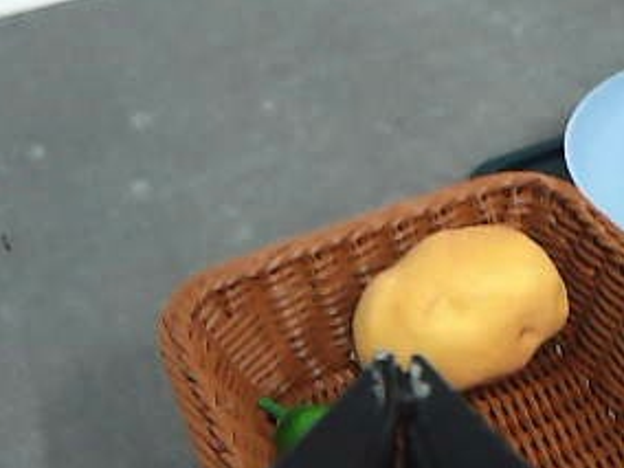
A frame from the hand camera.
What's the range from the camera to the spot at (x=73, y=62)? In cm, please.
Around 70.4 cm.
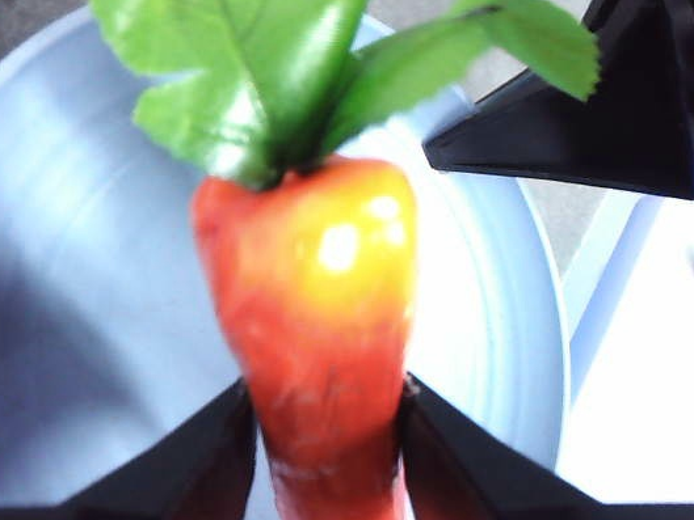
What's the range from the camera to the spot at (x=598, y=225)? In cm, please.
Around 32.0 cm.
